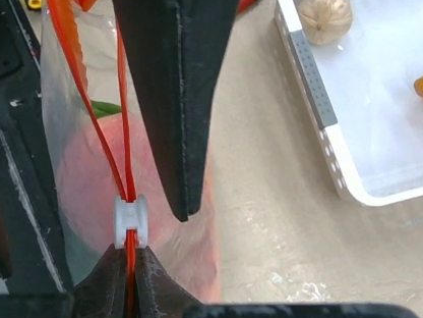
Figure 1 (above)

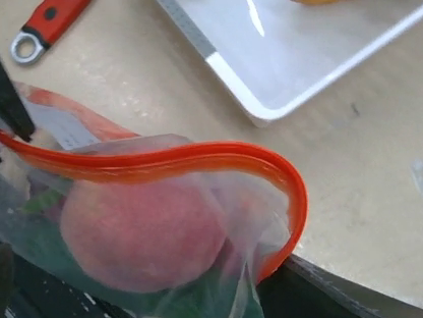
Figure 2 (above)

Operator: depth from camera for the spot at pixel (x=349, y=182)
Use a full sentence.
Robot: The spot at pixel (x=349, y=182) sits 39.0cm from the camera.
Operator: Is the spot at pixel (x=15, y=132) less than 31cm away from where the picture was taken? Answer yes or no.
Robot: Yes.
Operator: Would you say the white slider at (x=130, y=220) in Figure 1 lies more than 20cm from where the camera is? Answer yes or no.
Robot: No.
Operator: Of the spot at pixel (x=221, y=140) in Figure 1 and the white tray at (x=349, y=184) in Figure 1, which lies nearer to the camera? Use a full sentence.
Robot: Of the two, the spot at pixel (x=221, y=140) in Figure 1 and the white tray at (x=349, y=184) in Figure 1, the one nearest the camera is the white tray at (x=349, y=184) in Figure 1.
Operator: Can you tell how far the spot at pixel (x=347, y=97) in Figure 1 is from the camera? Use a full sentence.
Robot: The distance from the camera to the spot at pixel (x=347, y=97) in Figure 1 is 43.2cm.
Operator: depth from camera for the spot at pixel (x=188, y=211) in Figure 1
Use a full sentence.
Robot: Judging by eye, the spot at pixel (x=188, y=211) in Figure 1 is 11.7cm from the camera.
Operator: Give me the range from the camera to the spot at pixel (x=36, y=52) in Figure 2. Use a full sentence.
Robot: The z-distance from the camera to the spot at pixel (x=36, y=52) in Figure 2 is 39.2cm.
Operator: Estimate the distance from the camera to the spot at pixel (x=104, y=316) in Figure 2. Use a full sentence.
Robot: From the lens, the spot at pixel (x=104, y=316) in Figure 2 is about 36.9cm away.
